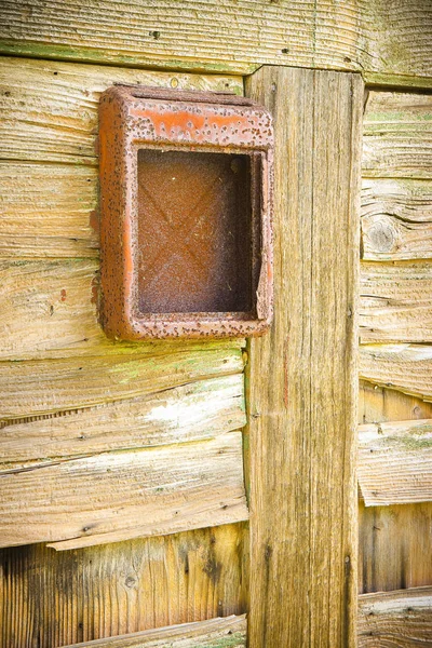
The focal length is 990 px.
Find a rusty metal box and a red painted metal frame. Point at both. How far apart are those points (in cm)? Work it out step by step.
Rusty metal box: at (184, 213), depth: about 123.0 cm
Red painted metal frame: at (121, 200), depth: about 116.0 cm
Gap across the image: about 7.2 cm
Depth gap = 123.0 - 116.0 = 7.0 cm
Distance = sqrt(gap across the image^2 + depth gap^2) = sqrt(7.2^2 + 7.0^2) = 10.0 cm
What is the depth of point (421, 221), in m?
1.39
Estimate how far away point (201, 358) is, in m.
1.28
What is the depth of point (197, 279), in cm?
123.9
